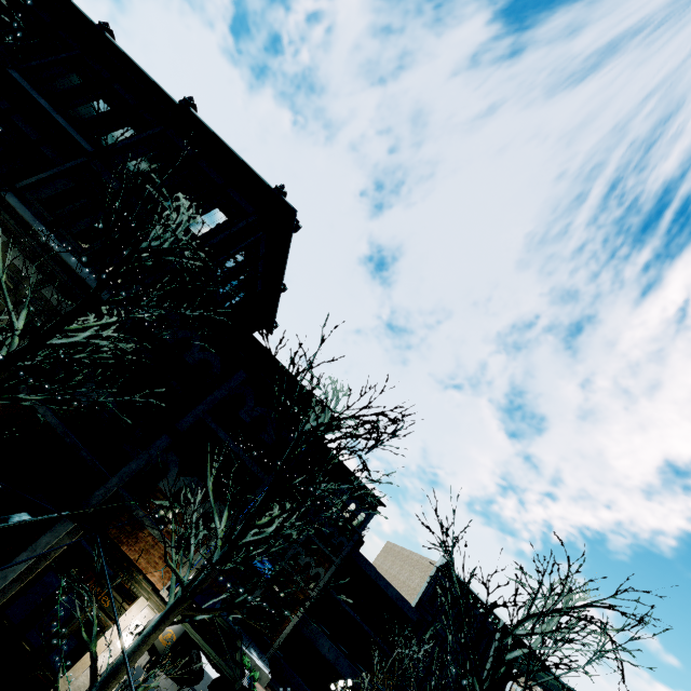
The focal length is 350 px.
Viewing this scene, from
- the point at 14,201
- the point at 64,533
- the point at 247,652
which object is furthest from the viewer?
the point at 247,652

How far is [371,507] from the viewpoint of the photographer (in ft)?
87.7

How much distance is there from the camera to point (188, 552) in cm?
934

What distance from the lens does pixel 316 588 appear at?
74.7ft

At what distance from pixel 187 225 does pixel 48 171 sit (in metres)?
7.20

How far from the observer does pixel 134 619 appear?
834 cm

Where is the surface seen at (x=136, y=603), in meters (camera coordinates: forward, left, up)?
(8.57, 5.18, -6.39)

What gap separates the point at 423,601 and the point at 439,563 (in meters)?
3.22

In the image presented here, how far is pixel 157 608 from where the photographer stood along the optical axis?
27.8 feet

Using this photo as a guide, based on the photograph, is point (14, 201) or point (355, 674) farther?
point (355, 674)

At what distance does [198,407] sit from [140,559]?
13.2 ft

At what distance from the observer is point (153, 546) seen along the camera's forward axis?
29.7 feet

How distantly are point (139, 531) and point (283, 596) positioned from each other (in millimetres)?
18857

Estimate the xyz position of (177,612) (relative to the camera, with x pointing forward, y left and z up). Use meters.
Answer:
(6.35, 3.09, -4.91)

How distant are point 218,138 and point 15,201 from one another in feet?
22.2

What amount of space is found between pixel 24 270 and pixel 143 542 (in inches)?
337

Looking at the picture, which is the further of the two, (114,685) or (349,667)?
(349,667)

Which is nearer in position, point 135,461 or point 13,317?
point 13,317

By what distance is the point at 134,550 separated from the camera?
29.3 ft

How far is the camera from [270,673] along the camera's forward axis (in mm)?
20062

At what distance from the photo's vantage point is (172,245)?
7.99m

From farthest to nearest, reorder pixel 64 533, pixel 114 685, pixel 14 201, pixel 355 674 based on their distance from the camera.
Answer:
pixel 355 674 → pixel 14 201 → pixel 64 533 → pixel 114 685

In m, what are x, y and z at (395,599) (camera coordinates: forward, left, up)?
(26.97, -3.92, -19.85)
